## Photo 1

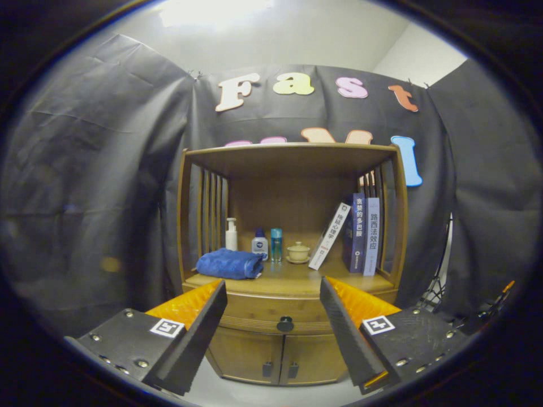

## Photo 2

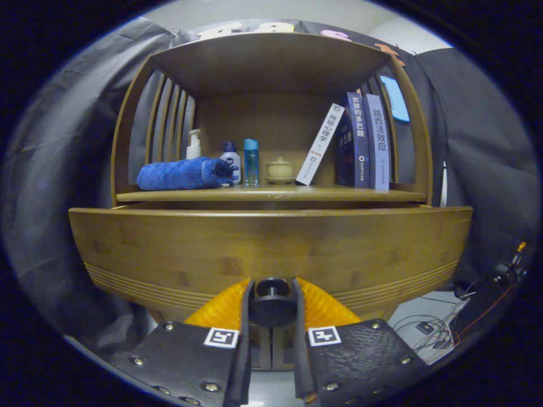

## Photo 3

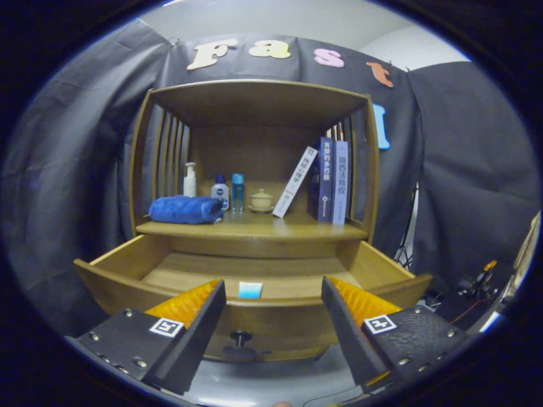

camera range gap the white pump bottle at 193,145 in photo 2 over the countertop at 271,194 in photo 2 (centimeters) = 23.5
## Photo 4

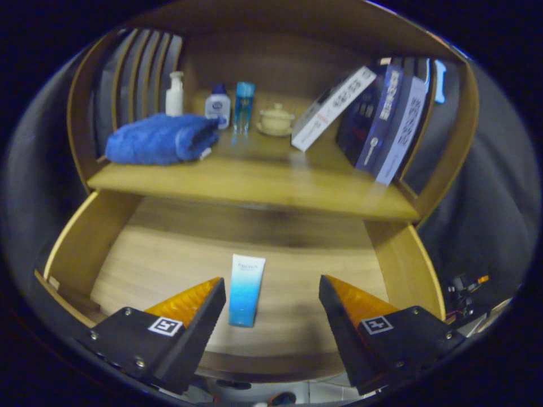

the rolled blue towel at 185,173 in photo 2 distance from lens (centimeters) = 28.8
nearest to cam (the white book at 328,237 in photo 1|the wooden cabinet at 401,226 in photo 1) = wooden cabinet
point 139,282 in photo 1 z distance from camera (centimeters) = 59.6
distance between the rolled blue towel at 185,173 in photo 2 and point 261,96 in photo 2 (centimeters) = 46.2
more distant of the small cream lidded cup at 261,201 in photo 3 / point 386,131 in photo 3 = point 386,131 in photo 3
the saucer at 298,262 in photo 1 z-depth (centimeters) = 60.9
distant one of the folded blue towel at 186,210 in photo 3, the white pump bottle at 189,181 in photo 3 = white pump bottle
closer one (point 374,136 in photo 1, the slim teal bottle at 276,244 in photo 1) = slim teal bottle at 276,244 in photo 1
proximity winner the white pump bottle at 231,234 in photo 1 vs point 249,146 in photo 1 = point 249,146 in photo 1
